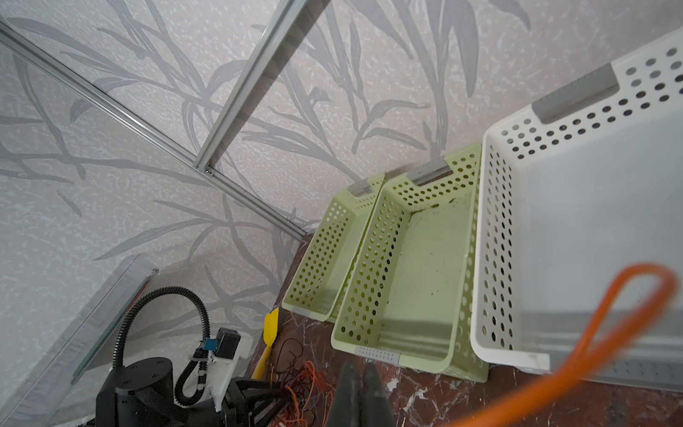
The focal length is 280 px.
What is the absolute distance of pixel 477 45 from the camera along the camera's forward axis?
1.358 feet

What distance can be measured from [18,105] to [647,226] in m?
1.186

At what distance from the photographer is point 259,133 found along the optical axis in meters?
0.727

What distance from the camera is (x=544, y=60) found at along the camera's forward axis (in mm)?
397

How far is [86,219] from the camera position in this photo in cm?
73.8

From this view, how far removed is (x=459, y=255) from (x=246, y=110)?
554 mm

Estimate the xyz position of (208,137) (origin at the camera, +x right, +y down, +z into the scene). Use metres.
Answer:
(-0.337, -0.181, 0.744)

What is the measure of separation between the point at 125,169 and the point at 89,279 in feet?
0.916

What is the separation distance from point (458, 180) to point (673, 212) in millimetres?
247

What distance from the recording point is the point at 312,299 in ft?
2.197

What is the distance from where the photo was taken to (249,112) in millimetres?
682

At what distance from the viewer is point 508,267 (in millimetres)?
322

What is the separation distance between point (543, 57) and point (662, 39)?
0.147 metres

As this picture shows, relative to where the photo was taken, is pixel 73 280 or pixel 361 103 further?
pixel 73 280

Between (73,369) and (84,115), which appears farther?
(84,115)

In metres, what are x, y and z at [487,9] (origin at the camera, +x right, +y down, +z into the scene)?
(0.200, -0.262, 0.377)

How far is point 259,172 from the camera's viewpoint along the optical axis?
0.858 meters

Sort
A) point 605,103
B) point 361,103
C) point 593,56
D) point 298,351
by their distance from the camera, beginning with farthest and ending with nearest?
point 298,351, point 361,103, point 593,56, point 605,103

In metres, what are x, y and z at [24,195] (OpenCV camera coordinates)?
(-0.720, -0.039, 0.687)

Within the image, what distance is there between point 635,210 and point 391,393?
351 mm

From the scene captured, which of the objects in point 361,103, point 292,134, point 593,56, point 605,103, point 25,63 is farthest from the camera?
point 25,63

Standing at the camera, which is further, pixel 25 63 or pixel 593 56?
pixel 25 63

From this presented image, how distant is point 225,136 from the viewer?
0.776 metres
